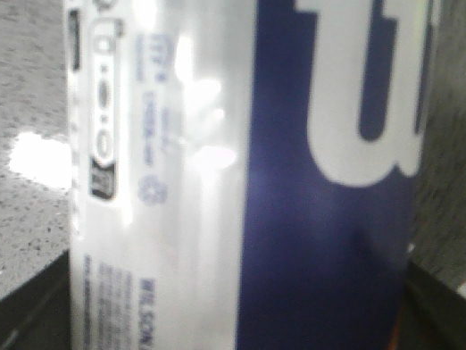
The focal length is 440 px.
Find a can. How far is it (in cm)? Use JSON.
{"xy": [248, 160], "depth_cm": 6.4}
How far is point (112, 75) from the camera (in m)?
0.067
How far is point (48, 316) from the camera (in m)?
0.075
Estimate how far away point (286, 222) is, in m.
0.066
